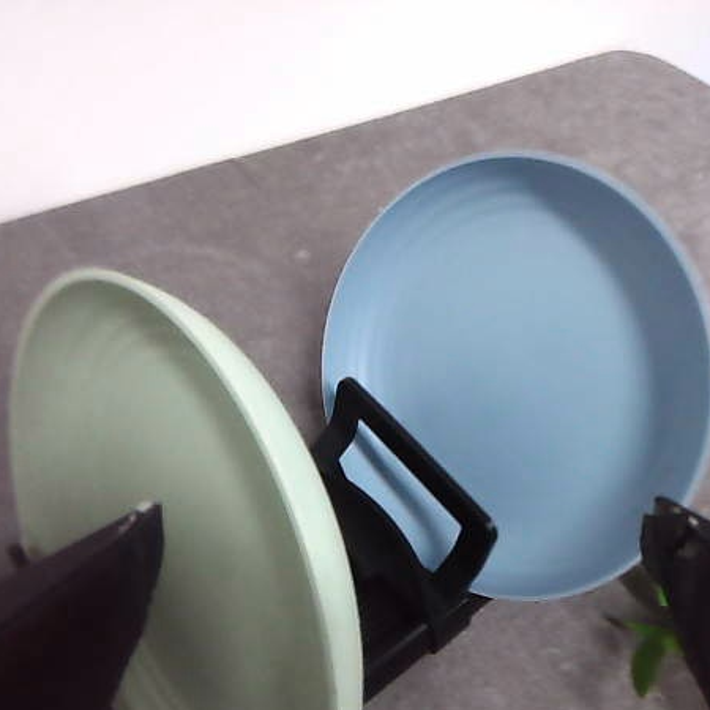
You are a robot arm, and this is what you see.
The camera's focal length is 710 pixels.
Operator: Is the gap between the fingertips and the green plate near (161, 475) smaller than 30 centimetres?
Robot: yes
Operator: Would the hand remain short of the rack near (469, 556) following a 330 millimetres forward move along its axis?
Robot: no
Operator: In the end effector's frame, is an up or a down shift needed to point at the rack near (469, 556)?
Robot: down
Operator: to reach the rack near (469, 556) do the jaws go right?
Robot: yes
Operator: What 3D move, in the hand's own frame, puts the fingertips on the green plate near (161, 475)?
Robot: left 8.4 centimetres, then down 4.5 centimetres, then forward 10.3 centimetres
